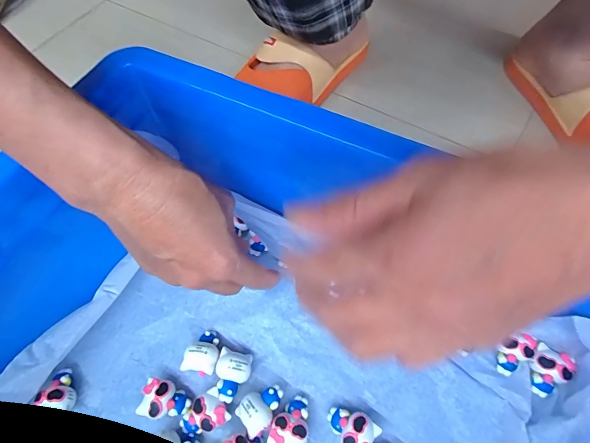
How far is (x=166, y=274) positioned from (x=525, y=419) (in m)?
0.26

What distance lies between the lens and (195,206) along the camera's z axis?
200 millimetres

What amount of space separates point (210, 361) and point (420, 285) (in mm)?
200

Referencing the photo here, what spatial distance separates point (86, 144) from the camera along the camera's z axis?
0.562 feet

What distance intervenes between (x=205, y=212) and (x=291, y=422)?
157 millimetres

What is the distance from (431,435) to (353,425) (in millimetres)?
61

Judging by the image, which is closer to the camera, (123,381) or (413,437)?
(413,437)

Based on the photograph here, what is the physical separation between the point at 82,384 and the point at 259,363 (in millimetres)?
139

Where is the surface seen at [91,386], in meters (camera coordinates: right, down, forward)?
(-0.160, 0.129, 0.281)

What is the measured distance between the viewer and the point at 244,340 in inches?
11.49

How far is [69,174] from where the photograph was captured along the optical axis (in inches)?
6.88

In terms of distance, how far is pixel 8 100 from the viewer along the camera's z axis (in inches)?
6.30

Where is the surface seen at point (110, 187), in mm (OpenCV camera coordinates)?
(-93, -17, 180)

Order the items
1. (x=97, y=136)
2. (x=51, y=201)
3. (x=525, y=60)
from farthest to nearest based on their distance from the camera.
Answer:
(x=525, y=60) → (x=51, y=201) → (x=97, y=136)

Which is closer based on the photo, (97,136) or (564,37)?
(97,136)

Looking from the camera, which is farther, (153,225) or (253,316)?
(253,316)

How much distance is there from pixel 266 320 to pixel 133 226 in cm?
14.4

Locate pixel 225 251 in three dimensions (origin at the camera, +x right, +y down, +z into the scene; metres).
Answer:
(-0.042, 0.018, 0.214)

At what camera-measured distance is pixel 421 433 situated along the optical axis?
0.26 m

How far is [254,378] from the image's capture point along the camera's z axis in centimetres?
27.9

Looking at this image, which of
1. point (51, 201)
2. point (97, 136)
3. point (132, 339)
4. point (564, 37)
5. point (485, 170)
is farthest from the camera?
point (564, 37)

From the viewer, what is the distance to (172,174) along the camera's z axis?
0.635 ft

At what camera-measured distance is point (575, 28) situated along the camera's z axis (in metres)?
0.32
